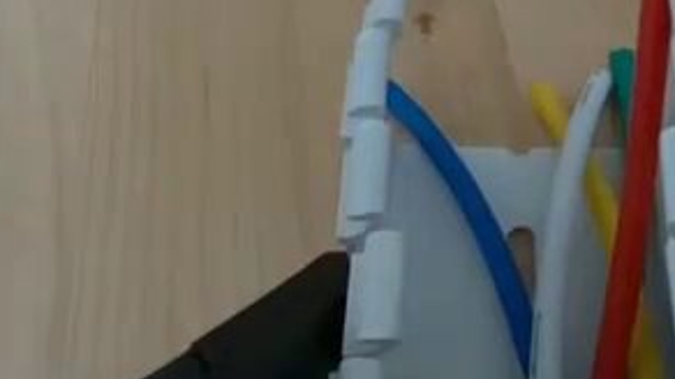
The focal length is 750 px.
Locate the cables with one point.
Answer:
(618,324)

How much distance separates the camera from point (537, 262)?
128mm

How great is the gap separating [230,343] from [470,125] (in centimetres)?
8.1

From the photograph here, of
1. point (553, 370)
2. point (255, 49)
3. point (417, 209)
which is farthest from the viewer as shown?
point (255, 49)

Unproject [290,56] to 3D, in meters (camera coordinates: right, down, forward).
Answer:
(-0.009, -0.028, 0.161)

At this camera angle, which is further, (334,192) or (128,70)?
(128,70)

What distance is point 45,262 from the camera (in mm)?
148

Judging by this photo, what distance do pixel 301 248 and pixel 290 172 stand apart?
16mm

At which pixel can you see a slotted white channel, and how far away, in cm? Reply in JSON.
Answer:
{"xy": [377, 310], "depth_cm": 8.8}

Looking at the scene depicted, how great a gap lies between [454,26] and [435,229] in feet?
0.161

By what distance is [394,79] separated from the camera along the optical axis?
154 mm

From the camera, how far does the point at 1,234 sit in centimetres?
15.3

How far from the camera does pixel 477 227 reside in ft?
0.429

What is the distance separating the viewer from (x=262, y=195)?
0.482ft

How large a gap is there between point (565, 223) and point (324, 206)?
1.78 inches

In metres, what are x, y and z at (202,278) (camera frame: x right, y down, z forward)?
(-0.023, 0.016, 0.141)

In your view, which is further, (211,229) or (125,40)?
(125,40)

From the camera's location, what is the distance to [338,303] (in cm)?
9.1

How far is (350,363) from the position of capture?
9.0 cm
